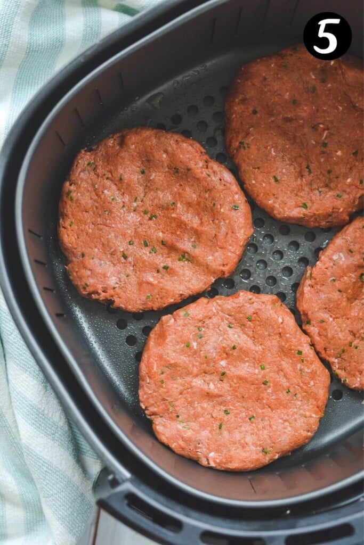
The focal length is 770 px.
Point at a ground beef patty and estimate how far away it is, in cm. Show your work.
Position in the image: (150, 221)
Opposite edges: (58, 229), (250, 211)
Apparent size = √((250 - 58)² + (229 - 211)²) = 193 px
Physical size ≈ 10.4 cm
Distance = focal length · physical size / apparent size = 770 · 10.4 / 193 = 41.5 cm
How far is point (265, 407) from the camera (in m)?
0.414
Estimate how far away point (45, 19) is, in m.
0.420
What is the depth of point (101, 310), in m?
0.427
